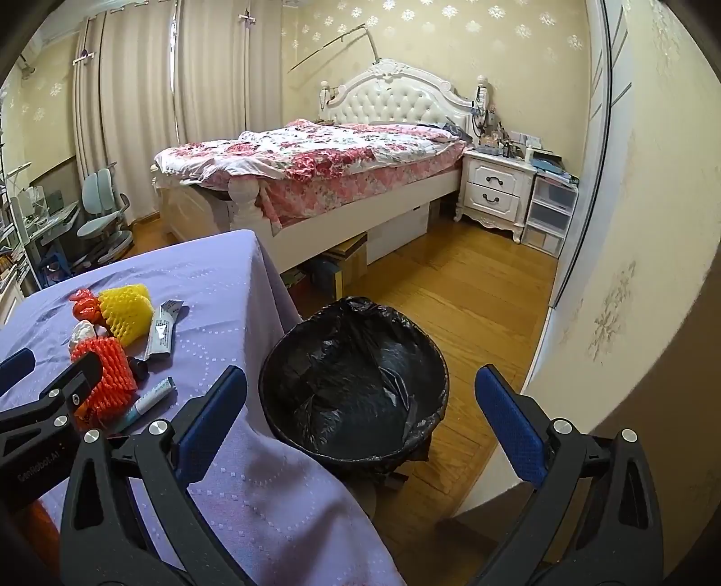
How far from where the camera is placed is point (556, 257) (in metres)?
1.57

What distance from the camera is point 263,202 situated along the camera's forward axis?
74.5 centimetres

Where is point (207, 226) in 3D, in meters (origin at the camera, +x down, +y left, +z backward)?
(-0.275, 0.662, -1.034)

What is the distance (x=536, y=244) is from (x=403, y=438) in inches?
72.51

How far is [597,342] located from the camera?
0.26m

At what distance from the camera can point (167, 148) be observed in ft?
6.59

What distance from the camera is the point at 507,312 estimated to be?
1152 millimetres

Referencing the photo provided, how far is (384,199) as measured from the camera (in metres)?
1.24

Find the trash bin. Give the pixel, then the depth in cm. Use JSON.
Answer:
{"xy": [356, 383], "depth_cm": 43.7}

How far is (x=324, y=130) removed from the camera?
169.4cm

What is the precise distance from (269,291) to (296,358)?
11.8 cm

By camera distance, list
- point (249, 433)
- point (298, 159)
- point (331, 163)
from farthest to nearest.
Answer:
1. point (331, 163)
2. point (298, 159)
3. point (249, 433)

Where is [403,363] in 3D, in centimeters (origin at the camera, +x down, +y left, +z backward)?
(11.3, -6.6, -42.7)

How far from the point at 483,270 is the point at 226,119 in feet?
9.64

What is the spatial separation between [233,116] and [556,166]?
3.13 meters

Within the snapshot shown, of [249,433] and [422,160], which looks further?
[422,160]

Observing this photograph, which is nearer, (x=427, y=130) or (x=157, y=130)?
(x=427, y=130)

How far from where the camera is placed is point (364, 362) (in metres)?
0.45
